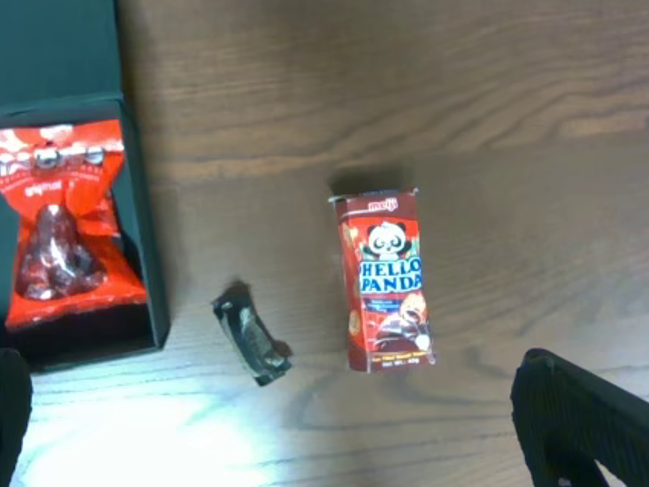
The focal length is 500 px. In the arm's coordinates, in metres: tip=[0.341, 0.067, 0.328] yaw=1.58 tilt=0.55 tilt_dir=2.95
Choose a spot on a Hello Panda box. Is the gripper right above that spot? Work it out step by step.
Hello Panda box: pixel (377, 213)
Going straight down, the gripper lands at: (223, 292)
Gap right in the image ≈ 0.120 m
Gap up in the image ≈ 0.065 m
Image right, in the arm's axes = (cos(yaw), sin(yaw)) = (cos(1.58), sin(1.58)) = (-0.009, 1.000)
Image up, in the arm's axes = (-sin(yaw), cos(yaw)) = (-1.000, -0.009)
Move = gap right * image right + gap up * image up = 0.120 * (-0.009, 1.000) + 0.065 * (-1.000, -0.009) = (-0.066, 0.119) m
Goal = tip + move = (0.341, 0.067) + (-0.066, 0.119) = (0.275, 0.186) m
Length of the move = sqrt((-0.066)^2 + 0.119^2) = 0.136 m
Lined up (within 0.02 m)? 0.136 >= 0.02, so no
